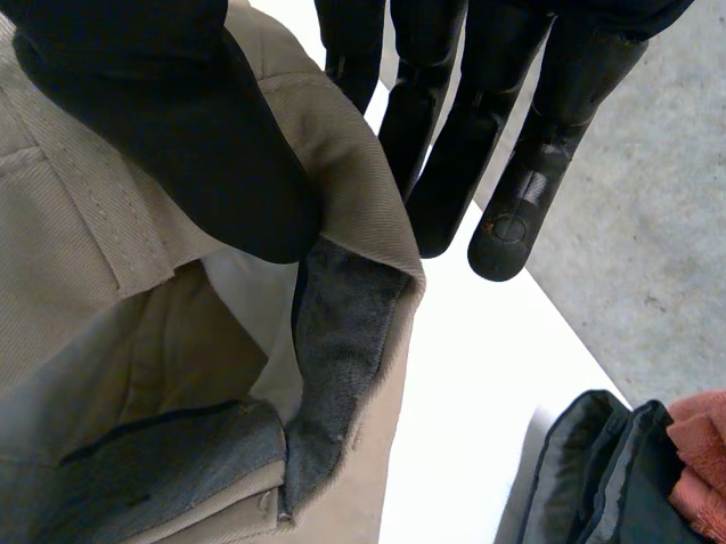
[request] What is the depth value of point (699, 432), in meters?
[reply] Around 0.265 m.
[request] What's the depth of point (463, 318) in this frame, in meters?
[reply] Around 0.437 m.
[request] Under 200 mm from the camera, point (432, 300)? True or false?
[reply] False.
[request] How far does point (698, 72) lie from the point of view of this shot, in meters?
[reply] 0.515 m, roughly.
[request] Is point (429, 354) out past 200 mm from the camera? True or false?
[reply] True.
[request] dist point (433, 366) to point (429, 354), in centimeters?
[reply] Approximately 1.1 cm.
